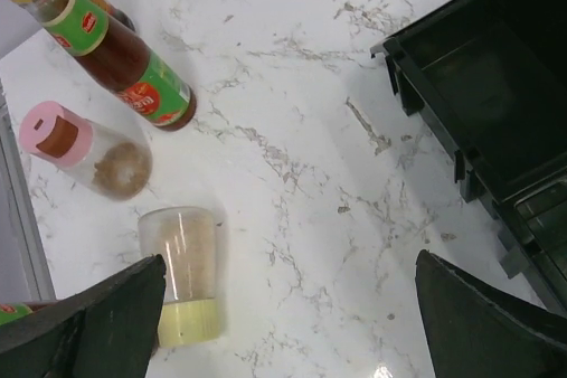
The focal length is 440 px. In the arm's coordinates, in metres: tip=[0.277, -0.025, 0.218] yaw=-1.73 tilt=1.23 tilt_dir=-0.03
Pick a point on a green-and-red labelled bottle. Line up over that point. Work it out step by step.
Green-and-red labelled bottle: at (114, 56)
Spot straight below the gripper: (383, 315)
Offset right in the image ≈ -0.178 m
Offset up in the image ≈ 0.194 m
Image right, in the arm's axes = (cos(yaw), sin(yaw)) = (cos(-1.73), sin(-1.73)) = (-0.159, -0.987)
Image up, in the arm's axes = (-sin(yaw), cos(yaw)) = (0.987, -0.159)
Move = offset right × image right + offset up × image up = -0.178 × (-0.159, -0.987) + 0.194 × (0.987, -0.159) = (0.220, 0.145) m
Target = tip + move = (0.277, -0.025) + (0.220, 0.145) = (0.497, 0.120) m
Length of the move = √(0.220² + 0.145²) = 0.263 m
Lined up before moving (within 0.02 m)? 0.263 ≥ 0.02, so no
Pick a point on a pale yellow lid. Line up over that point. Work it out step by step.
Pale yellow lid: at (189, 322)
Spot straight below the gripper: (383, 315)
Offset right in the image ≈ -0.142 m
Offset up in the image ≈ -0.005 m
Image right, in the arm's axes = (cos(yaw), sin(yaw)) = (cos(-1.73), sin(-1.73)) = (-0.159, -0.987)
Image up, in the arm's axes = (-sin(yaw), cos(yaw)) = (0.987, -0.159)
Move = offset right × image right + offset up × image up = -0.142 × (-0.159, -0.987) + (-0.005) × (0.987, -0.159) = (0.018, 0.141) m
Target = tip + move = (0.277, -0.025) + (0.018, 0.141) = (0.295, 0.116) m
Length of the move = √(0.018² + 0.141²) = 0.142 m
Lined up before moving (within 0.02 m)? 0.142 ≥ 0.02, so no
